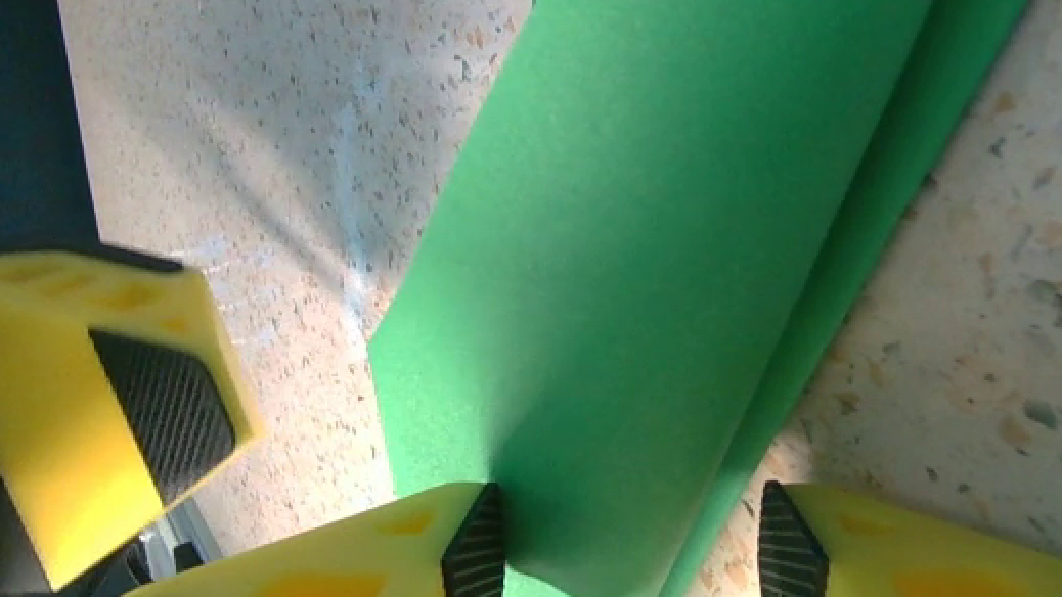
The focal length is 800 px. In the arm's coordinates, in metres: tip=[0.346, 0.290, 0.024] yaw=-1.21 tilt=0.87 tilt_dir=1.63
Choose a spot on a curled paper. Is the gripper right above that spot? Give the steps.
Curled paper: at (782, 33)
Spot straight below the gripper: (632, 522)
Error right in the picture ≈ 0.020 m
Error up in the picture ≈ 0.055 m
Picture right, in the arm's axes = (cos(yaw), sin(yaw)) = (cos(-1.21), sin(-1.21)) = (0.353, -0.936)
Picture up, in the arm's axes = (-sin(yaw), cos(yaw)) = (0.936, 0.353)
Move = error right × picture right + error up × picture up = 0.020 × (0.353, -0.936) + 0.055 × (0.936, 0.353) = (0.059, 0.001) m
Target = tip + move = (0.346, 0.290) + (0.059, 0.001) = (0.405, 0.291) m
Distance to move = √(0.059² + 0.001²) = 0.059 m
Lined up (within 0.02 m)? 0.059 ≥ 0.02, so no
